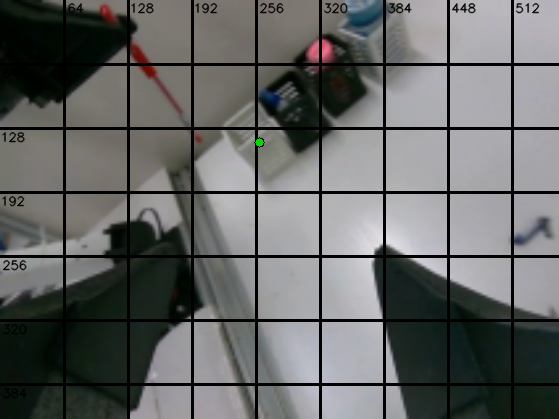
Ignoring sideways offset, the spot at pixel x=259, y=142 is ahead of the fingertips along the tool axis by 374 millimetres.
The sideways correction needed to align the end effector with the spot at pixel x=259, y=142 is 43 millimetres to the left.
